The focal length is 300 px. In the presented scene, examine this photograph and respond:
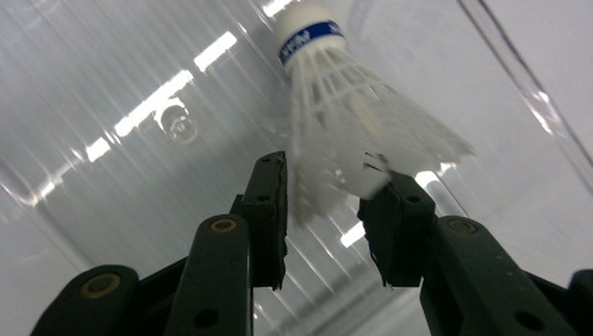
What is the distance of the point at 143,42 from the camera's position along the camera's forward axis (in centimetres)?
13.1

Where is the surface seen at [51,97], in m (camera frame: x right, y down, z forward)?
(-0.107, -0.031, 0.131)

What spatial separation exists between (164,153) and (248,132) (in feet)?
0.13

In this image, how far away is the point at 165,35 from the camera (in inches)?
5.18

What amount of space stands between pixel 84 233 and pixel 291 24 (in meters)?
0.13

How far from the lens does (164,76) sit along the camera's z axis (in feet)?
0.44

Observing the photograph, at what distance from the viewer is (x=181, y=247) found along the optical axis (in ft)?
0.46

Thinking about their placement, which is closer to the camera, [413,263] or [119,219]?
[413,263]

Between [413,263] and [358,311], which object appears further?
[358,311]

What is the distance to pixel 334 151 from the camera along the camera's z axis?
87mm

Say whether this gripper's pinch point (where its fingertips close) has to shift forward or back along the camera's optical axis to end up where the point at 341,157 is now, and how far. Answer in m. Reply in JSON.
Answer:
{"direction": "back", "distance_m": 0.027}

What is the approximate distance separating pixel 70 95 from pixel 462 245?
157 mm

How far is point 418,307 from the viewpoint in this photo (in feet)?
0.49

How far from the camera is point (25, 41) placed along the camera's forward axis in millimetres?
128

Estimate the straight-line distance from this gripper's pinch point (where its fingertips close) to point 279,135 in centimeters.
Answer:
3.7

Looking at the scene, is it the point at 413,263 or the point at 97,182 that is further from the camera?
the point at 97,182

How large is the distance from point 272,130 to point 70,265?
0.11 metres

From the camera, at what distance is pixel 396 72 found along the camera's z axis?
0.14 m

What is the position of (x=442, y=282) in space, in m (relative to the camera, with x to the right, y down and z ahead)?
(0.032, 0.025, 0.066)

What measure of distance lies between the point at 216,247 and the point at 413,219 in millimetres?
48

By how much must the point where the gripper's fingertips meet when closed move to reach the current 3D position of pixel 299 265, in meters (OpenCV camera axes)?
(-0.008, 0.039, 0.031)

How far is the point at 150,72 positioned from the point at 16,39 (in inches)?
2.20

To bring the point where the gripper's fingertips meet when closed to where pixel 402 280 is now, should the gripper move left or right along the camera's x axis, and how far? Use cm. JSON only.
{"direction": "right", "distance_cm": 1.9}

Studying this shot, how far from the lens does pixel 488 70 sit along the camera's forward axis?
140 mm

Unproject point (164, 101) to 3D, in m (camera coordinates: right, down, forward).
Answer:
(-0.058, -0.030, 0.134)
